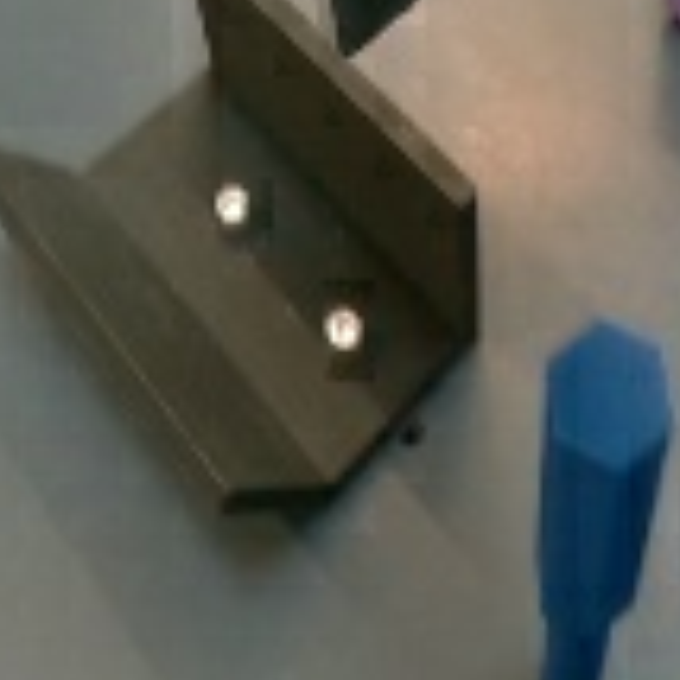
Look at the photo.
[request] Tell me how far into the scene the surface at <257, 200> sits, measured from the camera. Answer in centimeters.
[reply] Looks like 31.5 cm.
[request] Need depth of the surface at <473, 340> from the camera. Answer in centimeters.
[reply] Its depth is about 28.6 cm.
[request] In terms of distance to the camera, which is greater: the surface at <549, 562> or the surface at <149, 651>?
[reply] The surface at <149, 651> sits farther back.
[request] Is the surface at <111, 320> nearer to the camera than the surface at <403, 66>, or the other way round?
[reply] The surface at <111, 320> is closer.
